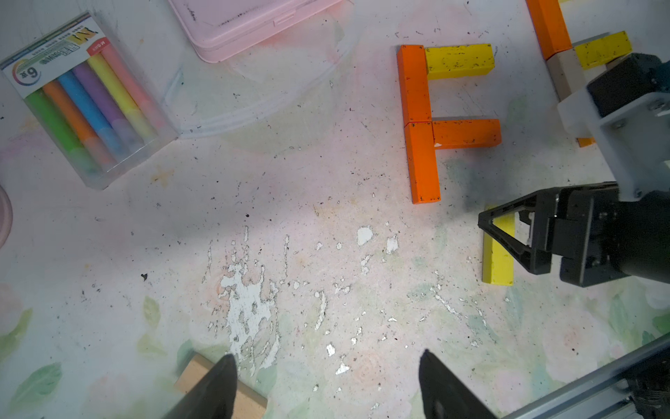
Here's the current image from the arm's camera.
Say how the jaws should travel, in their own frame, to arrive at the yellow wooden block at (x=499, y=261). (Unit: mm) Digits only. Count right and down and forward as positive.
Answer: [204, 74, 167]
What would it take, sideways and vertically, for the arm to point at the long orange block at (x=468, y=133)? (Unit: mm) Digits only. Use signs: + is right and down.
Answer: [170, -52]
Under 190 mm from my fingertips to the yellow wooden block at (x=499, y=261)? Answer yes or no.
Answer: No
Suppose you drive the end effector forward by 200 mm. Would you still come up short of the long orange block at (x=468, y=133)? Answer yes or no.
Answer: Yes
